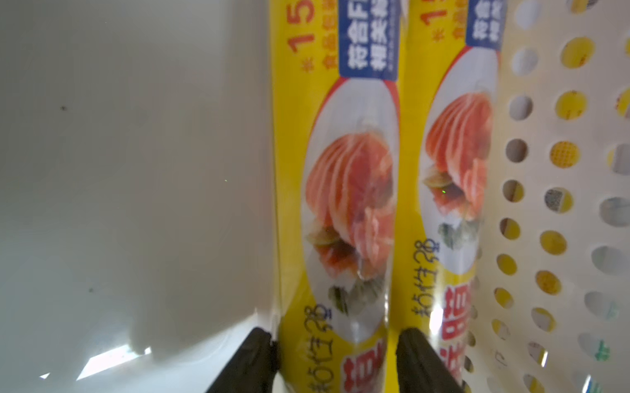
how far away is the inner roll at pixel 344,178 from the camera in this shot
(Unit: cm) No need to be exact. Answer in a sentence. The distance between the lens and the inner roll at pixel 344,178 is 6 centimetres.
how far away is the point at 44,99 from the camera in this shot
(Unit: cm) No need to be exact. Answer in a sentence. The distance between the lens and the point at 44,99 is 7 centimetres.
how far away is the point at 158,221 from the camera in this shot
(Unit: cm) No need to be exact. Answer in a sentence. The distance between the lens and the point at 158,221 is 9 centimetres.
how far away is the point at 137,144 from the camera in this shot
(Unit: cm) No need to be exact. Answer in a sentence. The distance between the lens and the point at 137,144 is 8 centimetres.
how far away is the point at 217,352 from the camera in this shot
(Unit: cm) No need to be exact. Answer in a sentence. The distance between the lens and the point at 217,352 is 11 centimetres.
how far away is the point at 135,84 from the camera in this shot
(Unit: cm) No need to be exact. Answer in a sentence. The distance between the lens and the point at 135,84 is 8 centimetres.
